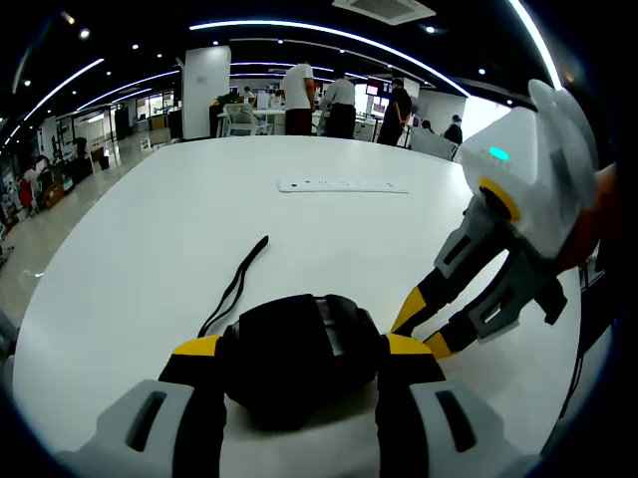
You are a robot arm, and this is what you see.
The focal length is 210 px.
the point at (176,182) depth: 0.368 m
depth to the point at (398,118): 2.359 m
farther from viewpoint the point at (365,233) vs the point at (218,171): the point at (218,171)
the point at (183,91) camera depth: 3.343 m
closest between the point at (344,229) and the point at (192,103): the point at (344,229)
